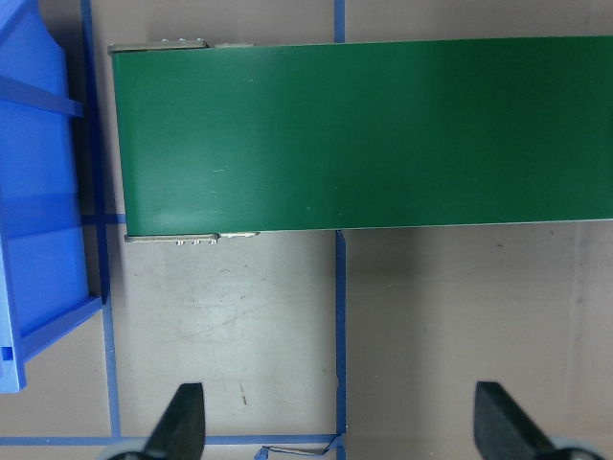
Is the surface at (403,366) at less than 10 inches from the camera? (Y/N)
N.
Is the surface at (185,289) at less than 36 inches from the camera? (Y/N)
Y.
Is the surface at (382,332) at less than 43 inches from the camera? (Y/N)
Y.
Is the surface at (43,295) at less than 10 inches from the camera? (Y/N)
N.
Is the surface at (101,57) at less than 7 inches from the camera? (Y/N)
N.
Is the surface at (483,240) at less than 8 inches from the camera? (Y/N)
N.
